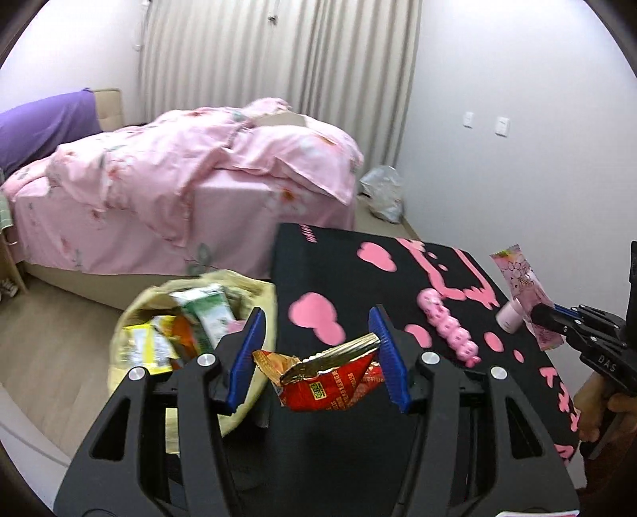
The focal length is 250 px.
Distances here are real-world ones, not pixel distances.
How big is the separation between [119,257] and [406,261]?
0.816 metres

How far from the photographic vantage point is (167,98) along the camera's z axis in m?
1.721

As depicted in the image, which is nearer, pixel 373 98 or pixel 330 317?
pixel 330 317

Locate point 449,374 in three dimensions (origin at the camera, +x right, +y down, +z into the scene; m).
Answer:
(0.043, 0.039, 0.063)

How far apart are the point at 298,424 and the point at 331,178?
1.405 ft

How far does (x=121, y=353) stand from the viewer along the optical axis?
0.208 metres

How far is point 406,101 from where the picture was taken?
1824mm

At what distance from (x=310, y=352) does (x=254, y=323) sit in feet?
0.565

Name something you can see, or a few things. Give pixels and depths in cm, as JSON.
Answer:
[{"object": "yellow trash bag", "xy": [191, 338], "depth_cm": 27.3}, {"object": "black-pink table mat", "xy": [358, 271], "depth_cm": 41.5}]

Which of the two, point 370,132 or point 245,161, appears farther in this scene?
point 370,132

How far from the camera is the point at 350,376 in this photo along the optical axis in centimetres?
9.7

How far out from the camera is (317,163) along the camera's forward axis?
0.481 metres

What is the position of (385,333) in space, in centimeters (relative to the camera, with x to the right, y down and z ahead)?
(2.8, 3.2, 9.2)

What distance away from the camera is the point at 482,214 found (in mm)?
978

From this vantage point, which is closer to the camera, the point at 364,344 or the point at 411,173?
the point at 364,344

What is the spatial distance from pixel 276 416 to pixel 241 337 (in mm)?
157

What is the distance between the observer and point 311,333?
27.7 centimetres

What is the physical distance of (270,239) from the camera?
574mm
